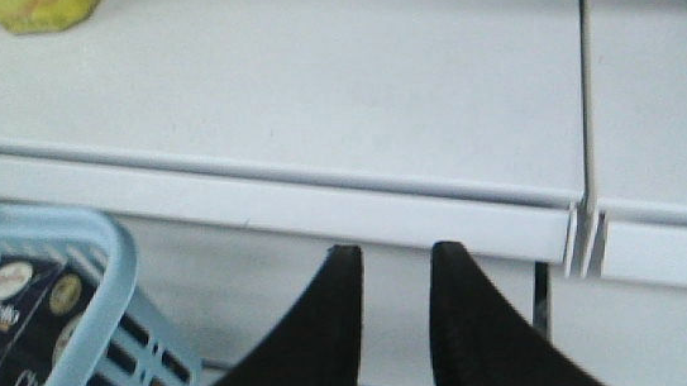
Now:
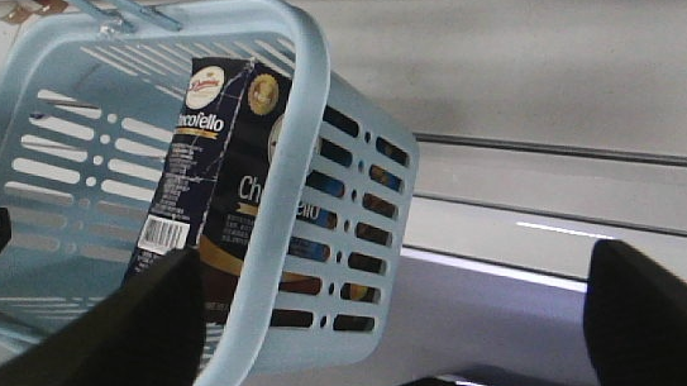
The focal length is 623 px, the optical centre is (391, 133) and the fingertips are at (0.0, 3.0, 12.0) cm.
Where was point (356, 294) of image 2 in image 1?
out of view
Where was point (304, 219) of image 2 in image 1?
out of view
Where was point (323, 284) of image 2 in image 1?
out of view
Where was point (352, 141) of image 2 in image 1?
[140, 351]
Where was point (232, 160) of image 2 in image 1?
[16, 354]
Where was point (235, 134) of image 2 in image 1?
[26, 330]
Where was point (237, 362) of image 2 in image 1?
out of view
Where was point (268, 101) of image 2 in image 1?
[68, 303]
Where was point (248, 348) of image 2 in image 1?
out of view
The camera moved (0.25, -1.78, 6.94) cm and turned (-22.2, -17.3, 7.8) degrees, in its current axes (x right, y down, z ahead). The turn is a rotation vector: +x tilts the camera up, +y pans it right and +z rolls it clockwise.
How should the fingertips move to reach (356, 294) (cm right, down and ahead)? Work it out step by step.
Same point in image 1: out of view, so can't triangulate
Depth ≈ 35.1 cm
Right of the camera = (x - centre x) * depth / focal length = (356 - 391) * 35.1 / 623 = -2.0 cm
Down from the camera = (y - centre y) * depth / focal length = (294 - 133) * 35.1 / 623 = 9.1 cm
Offset = (right, down, depth) - fingertips = (-2.0, 9.1, 35.1) - (0.0, 3.0, 12.0) = (-2.0, 6.1, 23.1) cm
Would closing now pinch that exact spot? no
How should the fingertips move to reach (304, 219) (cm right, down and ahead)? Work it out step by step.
Same point in image 1: out of view, so can't triangulate
Depth ≈ 29.0 cm
Right of the camera = (x - centre x) * depth / focal length = (304 - 391) * 29.0 / 623 = -4.0 cm
Down from the camera = (y - centre y) * depth / focal length = (219 - 133) * 29.0 / 623 = 4.0 cm
Offset = (right, down, depth) - fingertips = (-4.0, 4.0, 29.0) - (0.0, 3.0, 12.0) = (-4.0, 1.0, 17.0) cm
Would closing now pinch that exact spot? no
